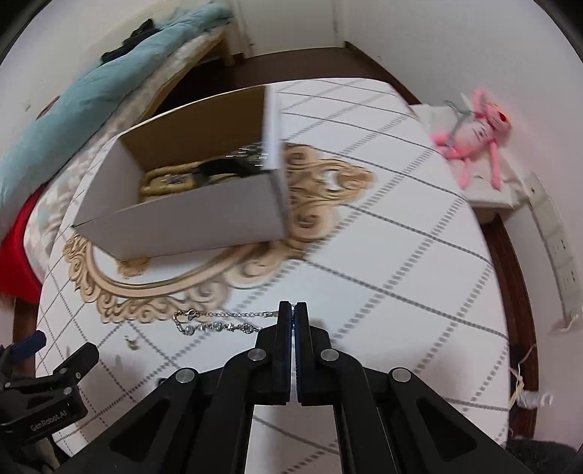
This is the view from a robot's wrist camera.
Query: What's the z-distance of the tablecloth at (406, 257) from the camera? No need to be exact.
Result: I'd say 153 mm.
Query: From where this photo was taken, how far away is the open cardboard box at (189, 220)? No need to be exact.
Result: Roughly 139 mm from the viewpoint.
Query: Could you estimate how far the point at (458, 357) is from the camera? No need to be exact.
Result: The point at (458, 357) sits about 111 mm away.
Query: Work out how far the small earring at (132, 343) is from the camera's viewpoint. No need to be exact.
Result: Roughly 143 mm.
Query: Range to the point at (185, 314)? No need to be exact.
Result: Its depth is about 152 mm.
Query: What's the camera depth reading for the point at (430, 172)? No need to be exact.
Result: Its depth is about 190 mm.
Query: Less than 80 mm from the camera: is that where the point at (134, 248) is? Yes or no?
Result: no
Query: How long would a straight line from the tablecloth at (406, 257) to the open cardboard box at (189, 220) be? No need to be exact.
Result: Best guess: 153 mm.
